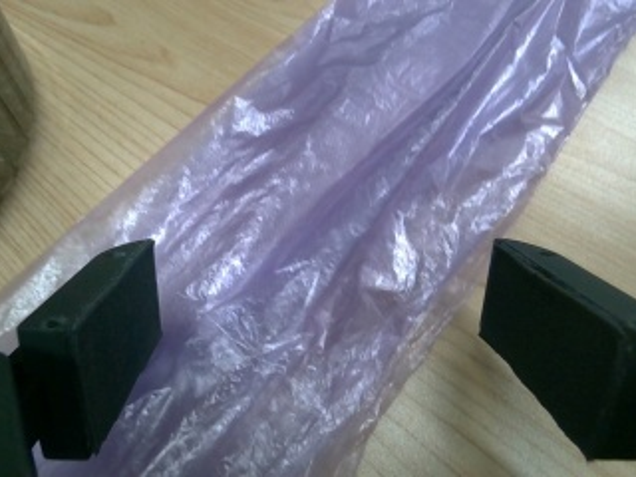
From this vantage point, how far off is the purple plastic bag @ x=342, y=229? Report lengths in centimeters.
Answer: roughly 12.3 centimeters
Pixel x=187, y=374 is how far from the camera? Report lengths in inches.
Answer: roughly 4.0 inches
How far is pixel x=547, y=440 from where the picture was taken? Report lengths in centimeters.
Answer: roughly 10.0 centimeters
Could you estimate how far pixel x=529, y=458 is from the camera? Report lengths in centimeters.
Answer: roughly 9.8 centimeters
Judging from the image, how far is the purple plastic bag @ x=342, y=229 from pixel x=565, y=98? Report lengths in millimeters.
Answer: roughly 96 millimeters
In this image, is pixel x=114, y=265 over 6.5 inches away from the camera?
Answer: no
